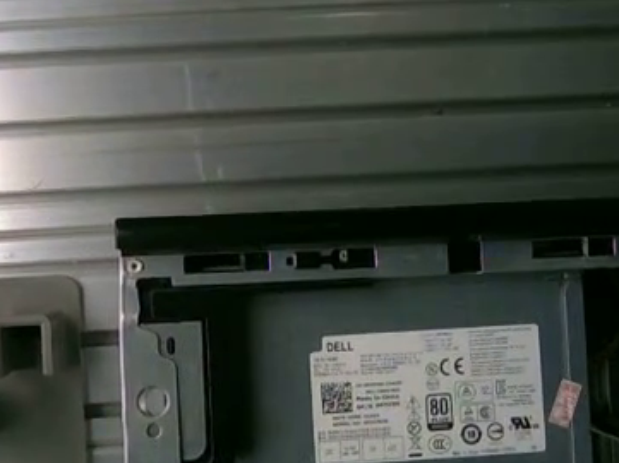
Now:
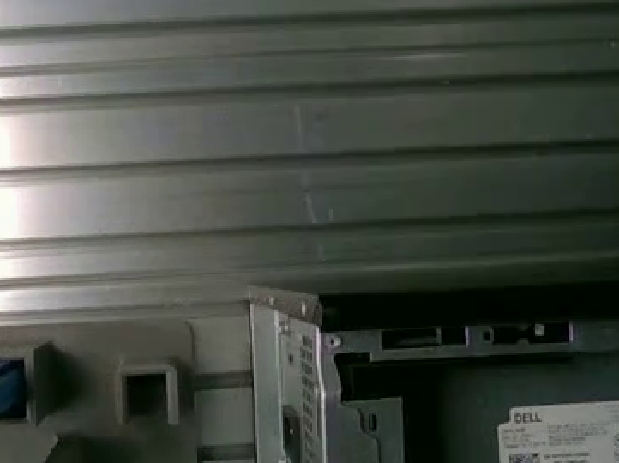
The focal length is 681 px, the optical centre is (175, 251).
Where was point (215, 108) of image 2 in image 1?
[105, 68]
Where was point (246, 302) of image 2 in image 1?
hidden
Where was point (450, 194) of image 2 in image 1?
[340, 153]
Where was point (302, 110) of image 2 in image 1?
[192, 69]
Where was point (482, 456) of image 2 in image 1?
[293, 385]
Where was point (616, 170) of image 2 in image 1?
[508, 129]
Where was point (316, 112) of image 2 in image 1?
[206, 71]
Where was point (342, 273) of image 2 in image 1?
hidden
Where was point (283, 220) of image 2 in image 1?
[173, 178]
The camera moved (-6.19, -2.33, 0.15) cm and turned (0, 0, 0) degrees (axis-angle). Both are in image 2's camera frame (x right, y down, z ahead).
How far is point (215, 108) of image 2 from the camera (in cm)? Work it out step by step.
Same point in image 1: (105, 68)
Lens distortion: small
Corrected for the turn = (105, 68) rotated by (0, 0, 0) degrees = (105, 68)
Shift in x = 105 - 215 = -110 px
Pixels from centre = 105 - 175 = -70 px
Depth = (focal length * move right - pixels from centre * move ahead) / shift = (681 * (-6.19) - (-70) * 0.15) / (-110) = (-4215.39 - (-10.5)) / (-110) = -4204.89 / (-110) = 38.2 cm
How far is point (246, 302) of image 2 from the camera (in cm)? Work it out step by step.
Same point in image 1: hidden, so can't triangulate
Depth ~ 37.7 cm
